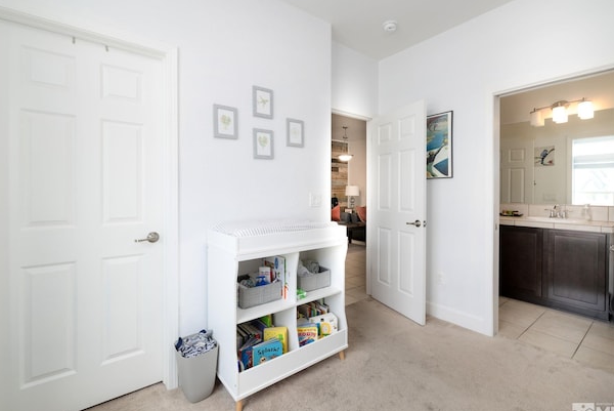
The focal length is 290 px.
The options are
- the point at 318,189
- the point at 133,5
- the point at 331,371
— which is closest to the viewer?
the point at 133,5

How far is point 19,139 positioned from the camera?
56.9 inches

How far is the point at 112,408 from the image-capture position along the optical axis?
1639mm

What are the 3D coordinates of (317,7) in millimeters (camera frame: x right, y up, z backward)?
(84, 1562, -2305)

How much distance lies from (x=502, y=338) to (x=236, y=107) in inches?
108

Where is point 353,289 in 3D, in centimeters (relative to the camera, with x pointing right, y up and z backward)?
(56, -101, -358)

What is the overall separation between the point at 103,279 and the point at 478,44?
326cm

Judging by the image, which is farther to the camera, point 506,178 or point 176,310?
point 506,178

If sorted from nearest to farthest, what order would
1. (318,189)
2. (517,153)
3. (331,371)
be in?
1. (331,371)
2. (318,189)
3. (517,153)

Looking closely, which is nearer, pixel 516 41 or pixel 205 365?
pixel 205 365

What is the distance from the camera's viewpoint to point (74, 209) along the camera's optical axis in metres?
1.57

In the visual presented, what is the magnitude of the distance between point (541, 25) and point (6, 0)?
10.5 ft

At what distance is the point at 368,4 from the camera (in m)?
2.28

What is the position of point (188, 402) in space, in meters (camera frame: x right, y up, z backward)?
(-0.67, -1.11, -1.69)

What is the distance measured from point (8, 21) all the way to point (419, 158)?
8.99 ft

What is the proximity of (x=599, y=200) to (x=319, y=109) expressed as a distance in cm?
345

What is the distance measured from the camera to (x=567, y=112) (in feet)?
10.9

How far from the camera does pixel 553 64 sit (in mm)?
2082

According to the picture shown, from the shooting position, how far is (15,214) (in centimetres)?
145

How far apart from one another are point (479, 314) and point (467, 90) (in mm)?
1933

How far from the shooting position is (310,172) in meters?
2.42

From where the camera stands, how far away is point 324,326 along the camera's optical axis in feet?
6.73

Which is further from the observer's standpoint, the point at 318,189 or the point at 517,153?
the point at 517,153
